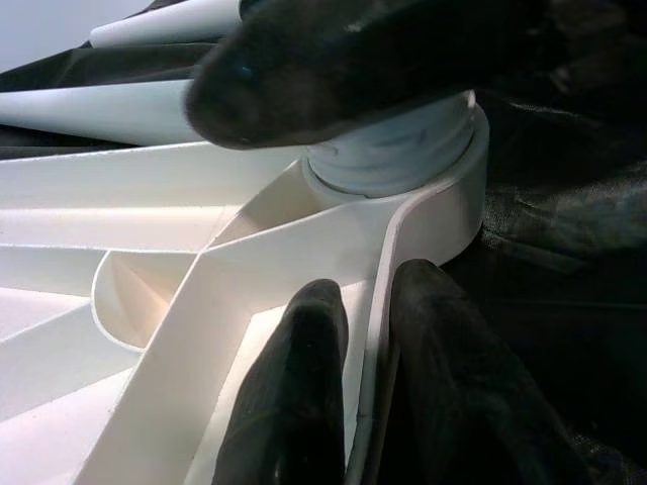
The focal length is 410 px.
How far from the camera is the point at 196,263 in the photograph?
0.432 ft

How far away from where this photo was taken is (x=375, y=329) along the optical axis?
3.44 inches

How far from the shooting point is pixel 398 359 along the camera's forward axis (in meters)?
0.09

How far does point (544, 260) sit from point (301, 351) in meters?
0.08

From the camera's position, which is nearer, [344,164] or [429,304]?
[429,304]

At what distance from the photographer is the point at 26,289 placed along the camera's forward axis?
0.20 m

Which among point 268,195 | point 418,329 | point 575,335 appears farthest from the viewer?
point 268,195

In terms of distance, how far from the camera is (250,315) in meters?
0.15

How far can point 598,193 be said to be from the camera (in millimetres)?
123

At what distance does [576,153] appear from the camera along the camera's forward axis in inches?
5.28

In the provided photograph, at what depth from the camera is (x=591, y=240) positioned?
11.6cm

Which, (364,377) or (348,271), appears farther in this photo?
(348,271)

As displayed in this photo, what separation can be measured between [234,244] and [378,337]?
0.205ft

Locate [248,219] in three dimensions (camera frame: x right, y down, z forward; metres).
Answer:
(-0.028, -0.008, 0.145)

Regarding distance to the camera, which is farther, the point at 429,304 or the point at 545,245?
the point at 545,245

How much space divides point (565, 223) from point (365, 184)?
0.06m

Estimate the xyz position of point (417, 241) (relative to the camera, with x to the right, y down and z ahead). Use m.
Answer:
(0.025, 0.000, 0.114)

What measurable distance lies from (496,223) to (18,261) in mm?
201

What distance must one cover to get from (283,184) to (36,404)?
0.13m

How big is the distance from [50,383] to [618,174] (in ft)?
0.69

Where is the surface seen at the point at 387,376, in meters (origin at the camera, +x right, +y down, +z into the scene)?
(0.013, 0.028, 0.086)

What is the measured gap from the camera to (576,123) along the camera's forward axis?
14.1 cm

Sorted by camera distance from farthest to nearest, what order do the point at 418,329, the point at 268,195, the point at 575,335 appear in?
1. the point at 268,195
2. the point at 575,335
3. the point at 418,329
